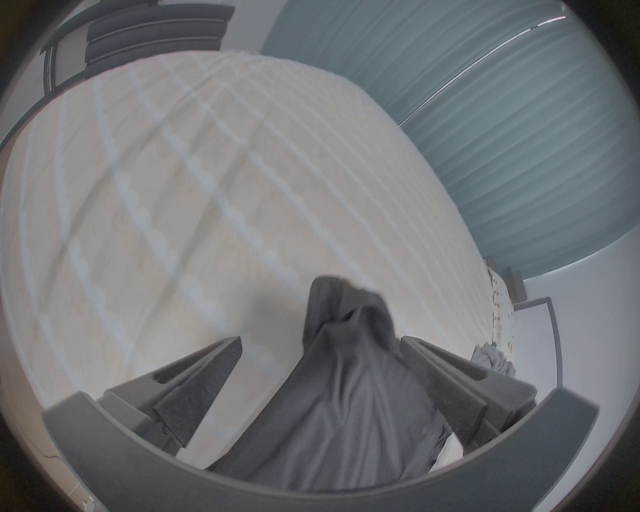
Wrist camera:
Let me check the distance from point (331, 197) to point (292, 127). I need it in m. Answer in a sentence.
In the real scene, point (331, 197) and point (292, 127) are separated by 0.16 m, point to point.
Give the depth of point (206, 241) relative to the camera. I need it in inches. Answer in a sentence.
From the lens, point (206, 241) is about 6 in away.
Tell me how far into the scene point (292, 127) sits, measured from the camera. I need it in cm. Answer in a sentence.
From where the picture was taken, point (292, 127) is about 26 cm away.
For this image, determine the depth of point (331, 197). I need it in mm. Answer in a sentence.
Relative to the camera, point (331, 197) sits at a depth of 250 mm.
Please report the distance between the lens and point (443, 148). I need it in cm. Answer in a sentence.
Point (443, 148) has a depth from the camera of 94 cm.
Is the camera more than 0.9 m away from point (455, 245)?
no
